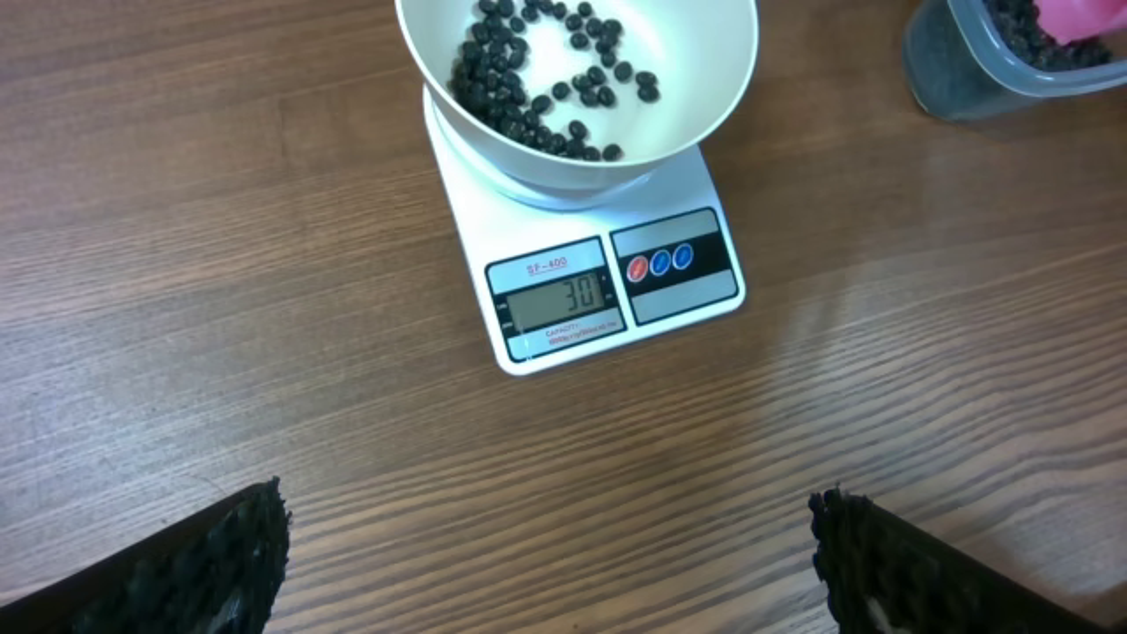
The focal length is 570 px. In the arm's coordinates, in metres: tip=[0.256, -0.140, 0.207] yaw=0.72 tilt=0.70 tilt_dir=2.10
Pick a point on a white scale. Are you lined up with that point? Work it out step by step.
White scale: pixel (601, 275)
Going straight down, the gripper lands at: (497, 472)
Gap right in the picture ~ 0.053 m
Gap up in the picture ~ 0.107 m
Picture right, in the arm's axes = (cos(yaw), sin(yaw)) = (cos(0.72), sin(0.72)) = (0.752, 0.659)
Picture up, in the arm's axes = (-sin(yaw), cos(yaw)) = (-0.659, 0.752)
Move = gap right * picture right + gap up * picture up = 0.053 * (0.752, 0.659) + 0.107 * (-0.659, 0.752) = (-0.031, 0.115) m
Goal = tip + move = (0.256, -0.140) + (-0.031, 0.115) = (0.225, -0.025) m
Length of the move = sqrt((-0.031)**2 + 0.115**2) = 0.119 m
Lined up (within 0.02 m)? 0.119 >= 0.02, so no
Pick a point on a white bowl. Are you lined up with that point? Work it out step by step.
White bowl: pixel (691, 41)
Going straight down, the gripper lands at: (497, 472)
Gap right in the picture ~ 0.092 m
Gap up in the picture ~ 0.228 m
Picture right, in the arm's axes = (cos(yaw), sin(yaw)) = (cos(0.72), sin(0.72)) = (0.752, 0.659)
Picture up, in the arm's axes = (-sin(yaw), cos(yaw)) = (-0.659, 0.752)
Move = gap right * picture right + gap up * picture up = 0.092 * (0.752, 0.659) + 0.228 * (-0.659, 0.752) = (-0.081, 0.232) m
Goal = tip + move = (0.256, -0.140) + (-0.081, 0.232) = (0.175, 0.092) m
Length of the move = sqrt((-0.081)**2 + 0.232**2) = 0.246 m
Lined up (within 0.02 m)? 0.246 >= 0.02, so no
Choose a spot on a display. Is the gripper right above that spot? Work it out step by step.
Display: pixel (560, 300)
Going straight down, the gripper lands at: (497, 472)
Gap right in the picture ~ 0.030 m
Gap up in the picture ~ 0.092 m
Picture right, in the arm's axes = (cos(yaw), sin(yaw)) = (cos(0.72), sin(0.72)) = (0.752, 0.659)
Picture up, in the arm's axes = (-sin(yaw), cos(yaw)) = (-0.659, 0.752)
Move = gap right * picture right + gap up * picture up = 0.030 * (0.752, 0.659) + 0.092 * (-0.659, 0.752) = (-0.038, 0.089) m
Goal = tip + move = (0.256, -0.140) + (-0.038, 0.089) = (0.218, -0.051) m
Length of the move = sqrt((-0.038)**2 + 0.089**2) = 0.097 m
Lined up (within 0.02 m)? 0.097 >= 0.02, so no
